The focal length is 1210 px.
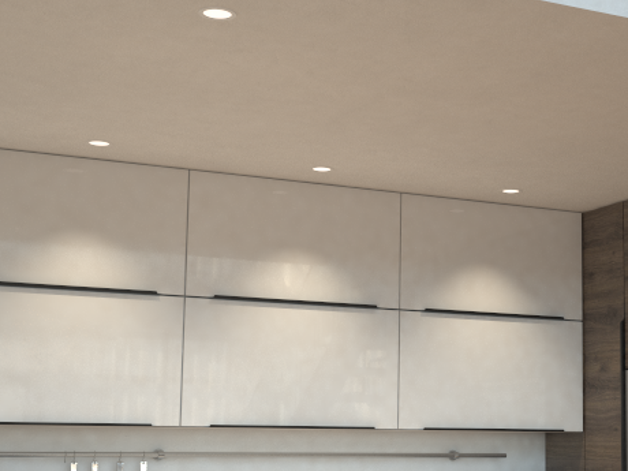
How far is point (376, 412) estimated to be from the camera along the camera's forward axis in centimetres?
469

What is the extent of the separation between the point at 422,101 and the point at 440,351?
4.99ft

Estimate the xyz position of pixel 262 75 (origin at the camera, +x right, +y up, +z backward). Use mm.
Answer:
(-137, 438, -3393)

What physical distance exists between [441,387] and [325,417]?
51 centimetres

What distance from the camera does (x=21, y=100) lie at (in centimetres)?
374

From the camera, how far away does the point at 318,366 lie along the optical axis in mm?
4629

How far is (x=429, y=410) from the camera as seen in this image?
15.6 ft

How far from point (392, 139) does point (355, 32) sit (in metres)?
1.06

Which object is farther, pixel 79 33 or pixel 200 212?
pixel 200 212

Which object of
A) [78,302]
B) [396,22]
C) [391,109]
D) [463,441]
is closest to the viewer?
[396,22]

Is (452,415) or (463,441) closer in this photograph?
(452,415)

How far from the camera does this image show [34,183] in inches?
172

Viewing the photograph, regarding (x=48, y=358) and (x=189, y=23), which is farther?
(x=48, y=358)

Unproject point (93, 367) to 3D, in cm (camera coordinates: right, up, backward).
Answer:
(-76, -47, -434)

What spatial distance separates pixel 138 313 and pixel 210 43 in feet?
5.06

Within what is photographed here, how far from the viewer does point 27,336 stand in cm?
428

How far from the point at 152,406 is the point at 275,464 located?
687mm

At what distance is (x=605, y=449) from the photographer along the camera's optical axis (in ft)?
15.9

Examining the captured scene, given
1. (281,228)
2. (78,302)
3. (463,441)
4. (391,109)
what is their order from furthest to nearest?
(463,441) > (281,228) > (78,302) > (391,109)

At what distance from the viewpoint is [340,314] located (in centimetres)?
469

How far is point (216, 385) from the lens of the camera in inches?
176

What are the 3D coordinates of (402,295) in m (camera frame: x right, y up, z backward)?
(0.35, -0.24, -4.80)

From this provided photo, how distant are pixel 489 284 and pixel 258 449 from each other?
3.76 feet
